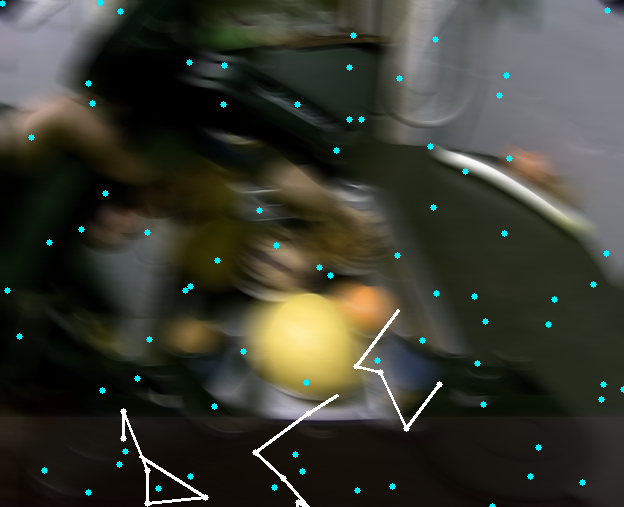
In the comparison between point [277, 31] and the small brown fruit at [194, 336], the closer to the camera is the small brown fruit at [194, 336].
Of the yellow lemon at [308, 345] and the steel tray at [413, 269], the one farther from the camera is the steel tray.
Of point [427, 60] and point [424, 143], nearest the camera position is point [427, 60].
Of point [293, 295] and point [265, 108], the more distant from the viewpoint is point [293, 295].
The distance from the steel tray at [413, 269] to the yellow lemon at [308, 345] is 5in.
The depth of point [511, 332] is 7in.
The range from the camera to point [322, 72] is 34in.
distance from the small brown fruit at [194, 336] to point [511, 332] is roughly 9in
